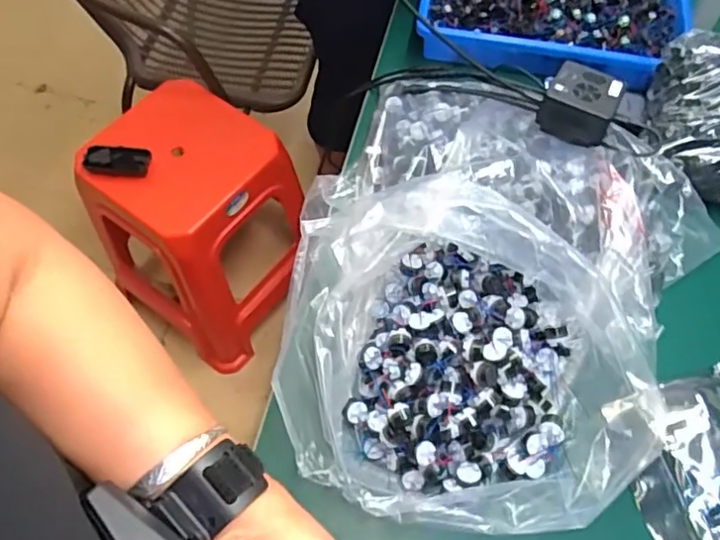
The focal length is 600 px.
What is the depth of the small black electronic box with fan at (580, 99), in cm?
66.9
